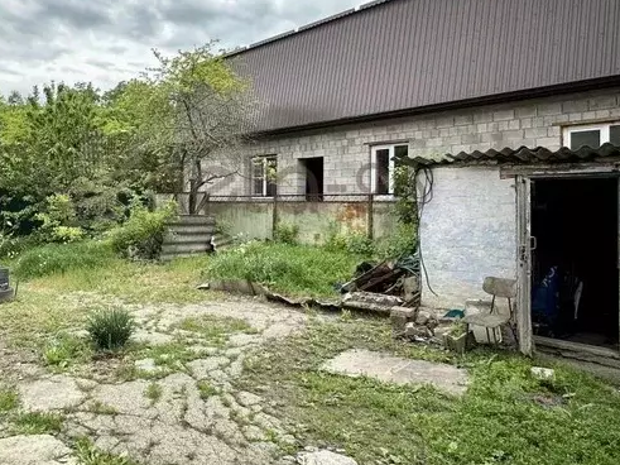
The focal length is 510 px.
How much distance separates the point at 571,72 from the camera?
974 centimetres

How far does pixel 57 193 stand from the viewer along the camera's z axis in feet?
36.2

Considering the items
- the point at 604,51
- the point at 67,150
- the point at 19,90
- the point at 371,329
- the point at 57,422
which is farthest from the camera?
the point at 19,90

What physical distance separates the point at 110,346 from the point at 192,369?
0.88 metres

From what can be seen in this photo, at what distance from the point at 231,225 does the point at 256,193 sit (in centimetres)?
324

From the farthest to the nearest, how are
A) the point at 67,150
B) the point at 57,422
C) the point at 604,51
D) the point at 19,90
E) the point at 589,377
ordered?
the point at 19,90, the point at 67,150, the point at 604,51, the point at 589,377, the point at 57,422

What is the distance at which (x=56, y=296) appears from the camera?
702 cm

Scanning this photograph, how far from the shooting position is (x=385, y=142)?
12.1m

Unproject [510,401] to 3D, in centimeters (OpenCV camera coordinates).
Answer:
(145, 126, 443)

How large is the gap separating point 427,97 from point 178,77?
18.4 feet

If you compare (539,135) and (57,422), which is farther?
(539,135)

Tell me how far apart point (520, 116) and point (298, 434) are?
871 cm

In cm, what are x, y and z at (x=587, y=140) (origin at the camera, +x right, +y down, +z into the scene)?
(458, -165, 992)

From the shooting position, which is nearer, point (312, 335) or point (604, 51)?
point (312, 335)

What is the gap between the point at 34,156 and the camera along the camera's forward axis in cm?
1118

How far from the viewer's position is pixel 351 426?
371 centimetres

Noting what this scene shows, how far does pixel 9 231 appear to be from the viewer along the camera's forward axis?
10.2 meters

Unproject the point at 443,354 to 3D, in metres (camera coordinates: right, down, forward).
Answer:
(1.23, 1.18, 5.56)

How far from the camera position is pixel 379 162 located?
1246 centimetres

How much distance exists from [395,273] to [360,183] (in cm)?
500

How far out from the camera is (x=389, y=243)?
9.68 m

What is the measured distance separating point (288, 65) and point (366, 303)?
890 centimetres
